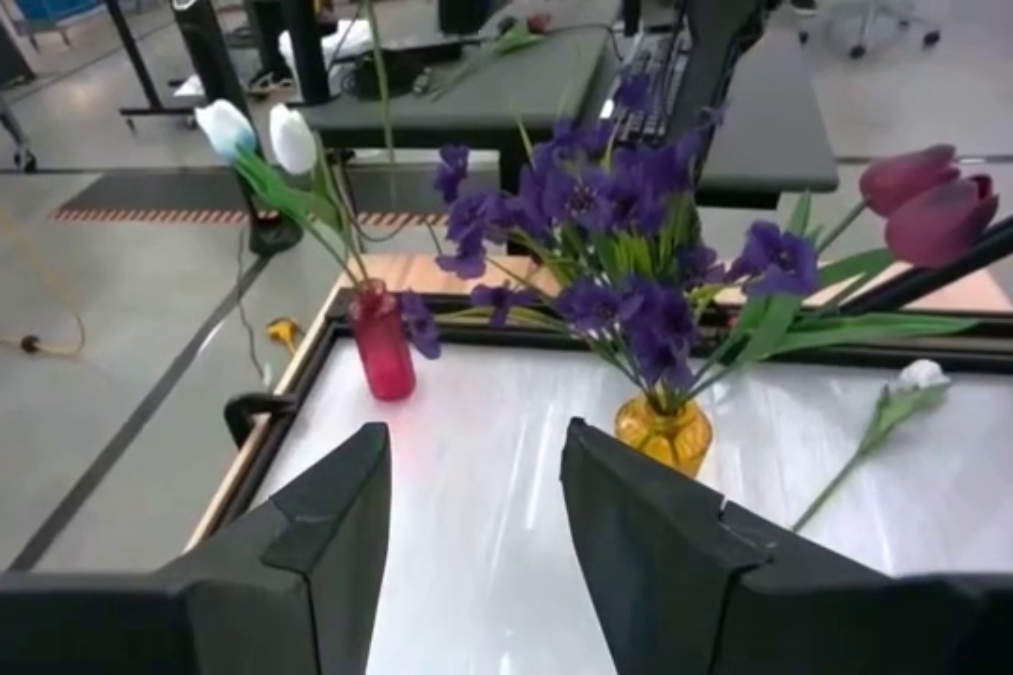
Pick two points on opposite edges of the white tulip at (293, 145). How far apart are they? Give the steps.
Real span ≈ 5.0 cm
Opposite edges: (279, 103), (303, 172)
Span in the image = √((303 − 279)² + (172 − 103)²) = 73 px
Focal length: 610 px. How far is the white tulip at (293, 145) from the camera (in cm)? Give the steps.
Distance from the camera = focal length × real span / span in the image = 610 × 5.0 / 73 = 41.8 cm
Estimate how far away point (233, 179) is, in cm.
321.7
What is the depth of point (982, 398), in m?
0.54
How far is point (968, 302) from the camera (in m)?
0.61
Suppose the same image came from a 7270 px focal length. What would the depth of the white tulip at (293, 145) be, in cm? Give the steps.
Distance from the camera = focal length × real span / span in the image = 7270 × 5.0 / 73 = 497.9 cm
